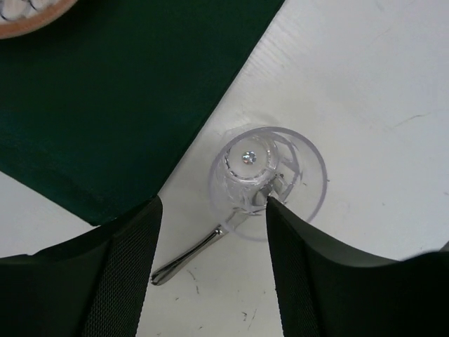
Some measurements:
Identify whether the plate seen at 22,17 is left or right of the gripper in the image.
left
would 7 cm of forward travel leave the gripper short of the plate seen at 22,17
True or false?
true
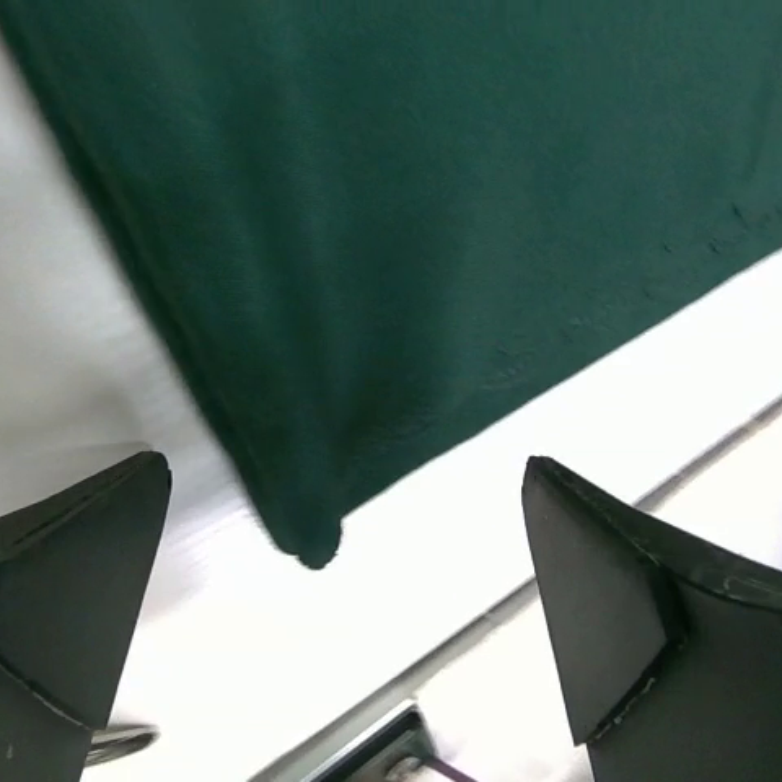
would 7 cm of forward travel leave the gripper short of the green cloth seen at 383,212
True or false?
false
